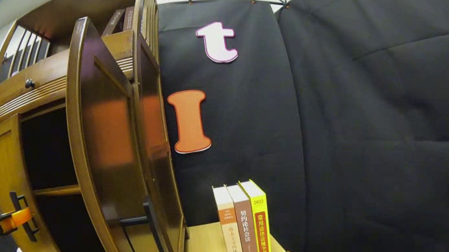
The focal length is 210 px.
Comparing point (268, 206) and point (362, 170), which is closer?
point (362, 170)

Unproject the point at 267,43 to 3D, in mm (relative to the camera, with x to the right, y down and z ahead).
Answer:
(243, -559, 1116)

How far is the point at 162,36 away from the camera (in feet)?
3.293

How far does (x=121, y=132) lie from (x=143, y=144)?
0.480ft

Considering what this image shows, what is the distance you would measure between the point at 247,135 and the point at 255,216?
0.591 metres

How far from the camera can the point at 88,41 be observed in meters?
0.145

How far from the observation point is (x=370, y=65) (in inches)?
26.10

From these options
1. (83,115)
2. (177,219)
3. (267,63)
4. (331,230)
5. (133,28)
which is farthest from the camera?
(267,63)

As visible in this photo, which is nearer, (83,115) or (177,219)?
(83,115)

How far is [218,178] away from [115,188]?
2.732 ft

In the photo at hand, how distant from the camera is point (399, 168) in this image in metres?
0.537

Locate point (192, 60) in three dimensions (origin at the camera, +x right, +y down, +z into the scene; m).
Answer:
(-0.162, -0.393, 1.019)

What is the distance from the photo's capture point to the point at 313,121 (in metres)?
1.008

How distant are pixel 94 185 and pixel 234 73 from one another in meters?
1.005

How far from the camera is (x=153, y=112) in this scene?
0.581 meters

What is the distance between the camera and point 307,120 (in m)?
1.044

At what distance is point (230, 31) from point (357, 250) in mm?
1451

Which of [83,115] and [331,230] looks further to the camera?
[331,230]

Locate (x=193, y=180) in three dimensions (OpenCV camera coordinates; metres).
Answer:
(-0.152, 0.297, 0.955)

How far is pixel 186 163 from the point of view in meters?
0.959

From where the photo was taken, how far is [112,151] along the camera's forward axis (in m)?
0.208

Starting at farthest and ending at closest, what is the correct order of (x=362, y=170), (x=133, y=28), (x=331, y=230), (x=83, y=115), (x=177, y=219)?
(x=331, y=230), (x=362, y=170), (x=177, y=219), (x=133, y=28), (x=83, y=115)

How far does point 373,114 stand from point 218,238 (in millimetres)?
867
